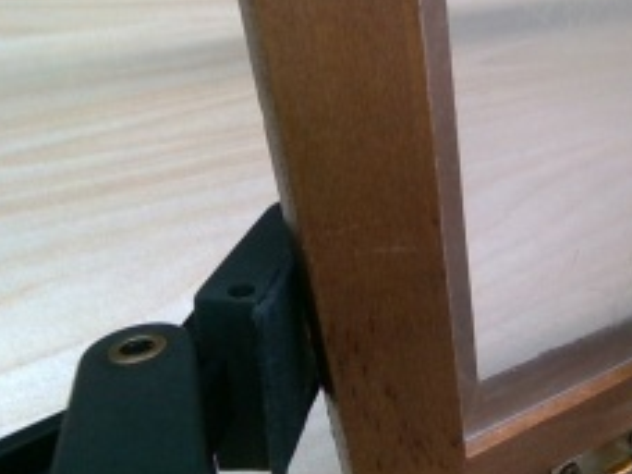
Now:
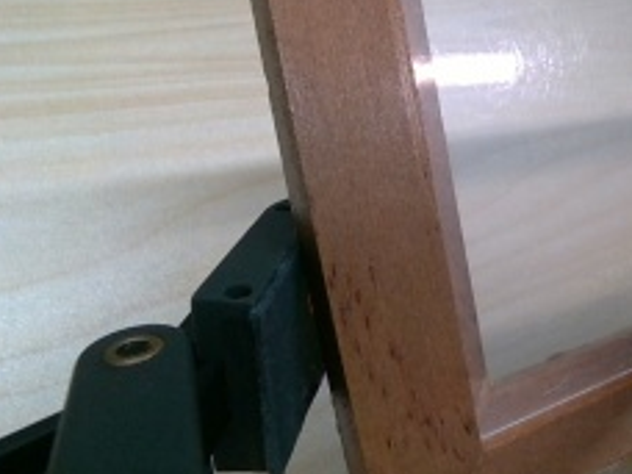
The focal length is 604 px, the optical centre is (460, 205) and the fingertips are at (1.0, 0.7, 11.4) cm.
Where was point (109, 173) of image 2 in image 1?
[150, 238]
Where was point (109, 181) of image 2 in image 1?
[150, 245]
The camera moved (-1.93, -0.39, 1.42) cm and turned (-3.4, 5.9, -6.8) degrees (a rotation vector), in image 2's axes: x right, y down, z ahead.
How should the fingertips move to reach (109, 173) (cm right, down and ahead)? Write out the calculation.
In image 1: (150, 238)
Lens distortion: small
Corrected for the turn = (150, 238) rotated by (3.4, -5.9, 6.8) degrees = (67, 160)
Disparity in x = 67 − 109 = -42 px
Pixels from centre = 67 − 460 = -393 px
Depth = (focal length × move right − pixels from centre × move ahead) / disparity = (604 × (-1.93) − (-393) × 1.42) / (-42) = (-1165.72 − (-558.06)) / (-42) = -607.66 / (-42) = 14.5 cm
Right of the camera = (x − centre x) × depth / focal length = (109 − 460) × 14.5 / 604 = -8.4 cm
Down from the camera = (y − centre y) × depth / focal length = (173 − 205) × 14.5 / 604 = -0.8 cm
From the fingertips = (right, down, depth) − fingertips = (-8.4, -0.8, 14.5) − (1.0, 0.7, 11.4) = (-9.4, -1.5, 3.1) cm
Between the fingers? no
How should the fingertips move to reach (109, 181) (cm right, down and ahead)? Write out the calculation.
In image 1: (150, 245)
Lens distortion: small
Corrected for the turn = (150, 245) rotated by (3.4, -5.9, 6.8) degrees = (66, 167)
Disparity in x = 66 − 109 = -43 px
Pixels from centre = 66 − 460 = -394 px
Depth = (focal length × move right − pixels from centre × move ahead) / disparity = (604 × (-1.93) − (-394) × 1.42) / (-43) = (-1165.72 − (-559.48)) / (-43) = -606.24 / (-43) = 14.1 cm
Right of the camera = (x − centre x) × depth / focal length = (109 − 460) × 14.1 / 604 = -8.2 cm
Down from the camera = (y − centre y) × depth / focal length = (181 − 205) × 14.1 / 604 = -0.6 cm
From the fingertips = (right, down, depth) − fingertips = (-8.2, -0.6, 14.1) − (1.0, 0.7, 11.4) = (-9.2, -1.3, 2.7) cm
Between the fingers? no
